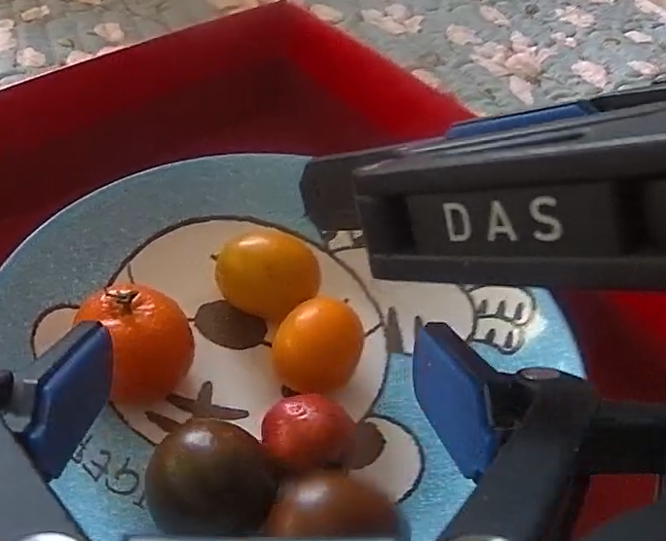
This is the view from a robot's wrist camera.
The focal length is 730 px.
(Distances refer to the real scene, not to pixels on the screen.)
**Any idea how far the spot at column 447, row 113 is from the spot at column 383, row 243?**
roughly 17.7 cm

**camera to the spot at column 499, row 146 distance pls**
roughly 10.7 cm

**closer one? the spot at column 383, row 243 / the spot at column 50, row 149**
the spot at column 383, row 243

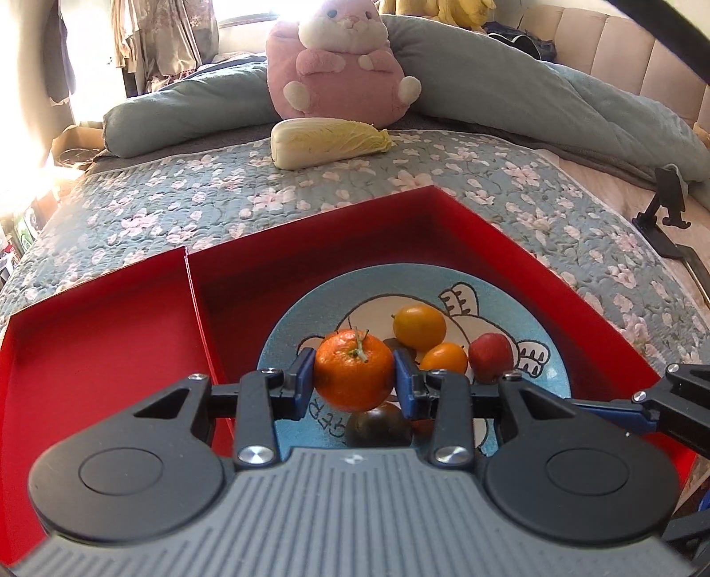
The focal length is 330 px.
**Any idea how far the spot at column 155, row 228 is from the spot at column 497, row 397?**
roughly 43.5 cm

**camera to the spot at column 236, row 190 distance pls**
roughly 45.2 cm

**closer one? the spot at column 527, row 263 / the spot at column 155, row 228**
the spot at column 527, row 263

